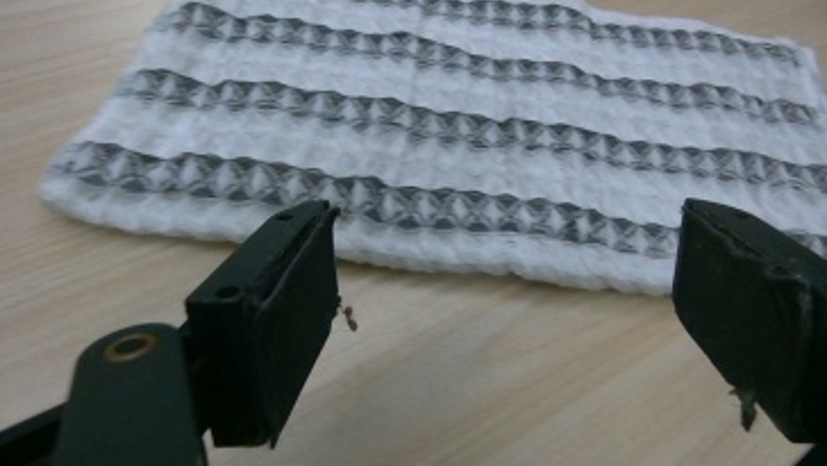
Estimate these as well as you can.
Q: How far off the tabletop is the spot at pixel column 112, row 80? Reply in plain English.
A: It's 0 mm up.
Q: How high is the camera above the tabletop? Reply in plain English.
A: It's 134 mm up.
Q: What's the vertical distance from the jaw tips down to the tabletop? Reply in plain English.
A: The tips are 38 mm up.
